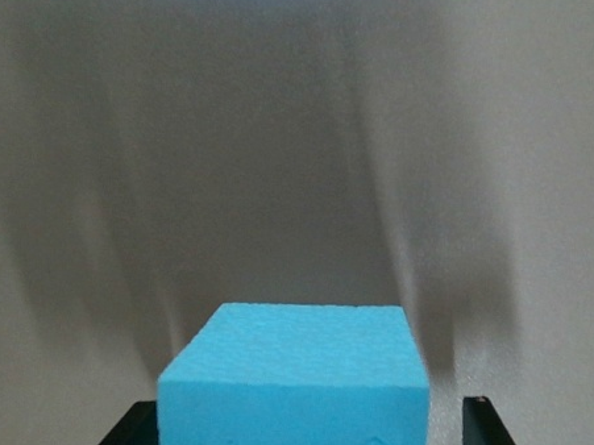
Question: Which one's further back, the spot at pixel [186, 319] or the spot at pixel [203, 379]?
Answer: the spot at pixel [186, 319]

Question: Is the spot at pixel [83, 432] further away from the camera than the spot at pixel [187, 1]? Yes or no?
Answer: yes

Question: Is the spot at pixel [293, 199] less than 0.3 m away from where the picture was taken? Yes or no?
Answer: yes

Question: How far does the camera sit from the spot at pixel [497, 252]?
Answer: about 0.156 m

